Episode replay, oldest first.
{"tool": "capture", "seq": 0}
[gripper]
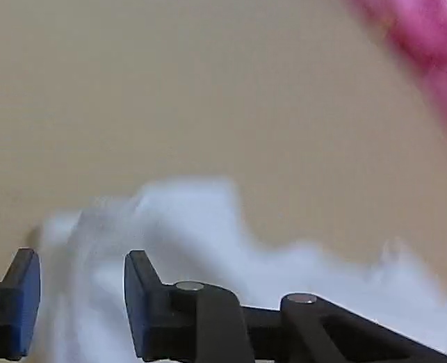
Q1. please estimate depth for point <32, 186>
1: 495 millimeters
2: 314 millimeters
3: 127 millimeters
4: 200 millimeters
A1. 2

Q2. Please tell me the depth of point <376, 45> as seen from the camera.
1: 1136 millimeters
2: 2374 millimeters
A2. 1

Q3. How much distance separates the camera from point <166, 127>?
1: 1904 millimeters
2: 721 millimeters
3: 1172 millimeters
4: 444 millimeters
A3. 4

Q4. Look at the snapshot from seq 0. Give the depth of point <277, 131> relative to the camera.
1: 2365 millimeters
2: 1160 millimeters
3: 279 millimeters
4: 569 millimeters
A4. 4

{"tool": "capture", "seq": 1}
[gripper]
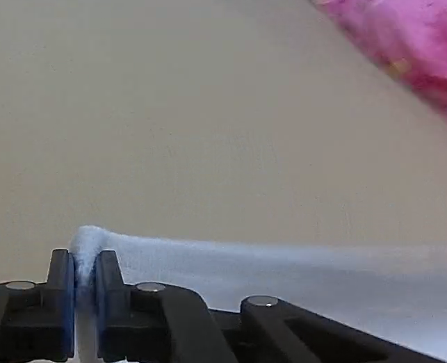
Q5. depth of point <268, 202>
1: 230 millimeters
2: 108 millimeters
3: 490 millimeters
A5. 3

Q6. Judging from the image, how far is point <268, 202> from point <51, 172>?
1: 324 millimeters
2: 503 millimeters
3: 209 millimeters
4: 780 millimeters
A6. 3

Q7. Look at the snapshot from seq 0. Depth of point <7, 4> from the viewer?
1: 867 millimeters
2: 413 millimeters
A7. 2

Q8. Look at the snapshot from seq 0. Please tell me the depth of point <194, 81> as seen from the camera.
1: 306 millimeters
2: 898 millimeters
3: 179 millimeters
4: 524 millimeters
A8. 4

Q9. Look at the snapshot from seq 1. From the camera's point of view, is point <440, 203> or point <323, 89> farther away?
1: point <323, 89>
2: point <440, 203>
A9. 1

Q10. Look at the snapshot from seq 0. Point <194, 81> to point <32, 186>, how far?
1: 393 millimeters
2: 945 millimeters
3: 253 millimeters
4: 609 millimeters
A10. 3

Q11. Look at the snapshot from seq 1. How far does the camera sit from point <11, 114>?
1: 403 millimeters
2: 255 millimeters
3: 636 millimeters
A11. 1

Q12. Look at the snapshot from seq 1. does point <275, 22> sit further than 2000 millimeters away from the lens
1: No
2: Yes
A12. 1

